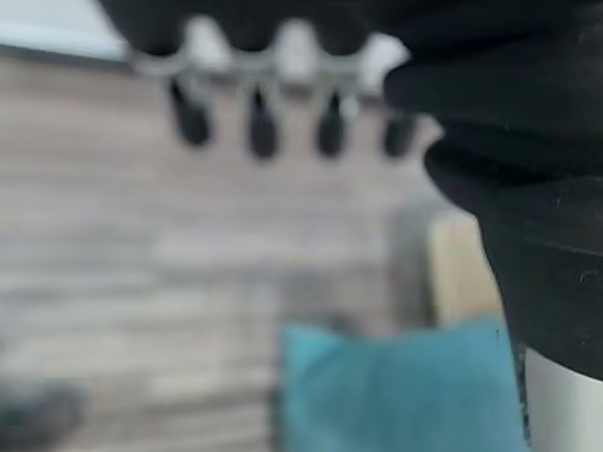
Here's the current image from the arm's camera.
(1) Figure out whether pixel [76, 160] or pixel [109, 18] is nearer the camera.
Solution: pixel [109, 18]
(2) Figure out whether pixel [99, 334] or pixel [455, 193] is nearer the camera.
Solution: pixel [455, 193]
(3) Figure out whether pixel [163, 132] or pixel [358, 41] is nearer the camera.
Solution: pixel [358, 41]
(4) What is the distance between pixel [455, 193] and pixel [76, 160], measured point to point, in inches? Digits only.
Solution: 24.4
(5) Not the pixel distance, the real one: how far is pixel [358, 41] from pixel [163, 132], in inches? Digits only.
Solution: 22.9
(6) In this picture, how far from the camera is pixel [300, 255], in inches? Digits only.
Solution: 25.7
